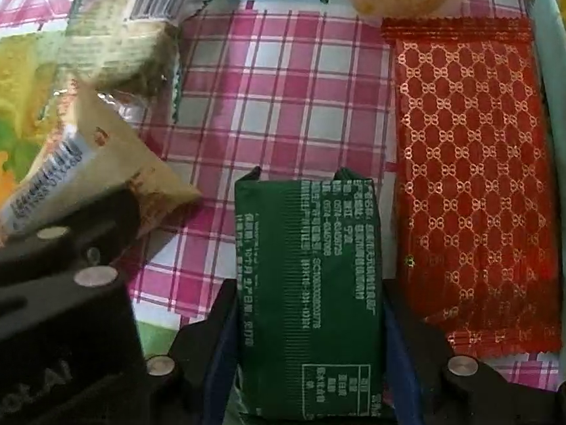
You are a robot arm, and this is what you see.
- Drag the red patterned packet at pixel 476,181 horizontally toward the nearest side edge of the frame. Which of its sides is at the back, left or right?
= left
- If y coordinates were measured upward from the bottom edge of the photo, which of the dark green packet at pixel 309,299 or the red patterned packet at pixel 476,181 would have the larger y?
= the red patterned packet
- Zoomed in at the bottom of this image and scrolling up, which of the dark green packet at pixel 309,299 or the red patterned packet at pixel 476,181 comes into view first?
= the dark green packet
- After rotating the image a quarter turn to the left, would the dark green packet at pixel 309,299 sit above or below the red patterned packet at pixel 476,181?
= below
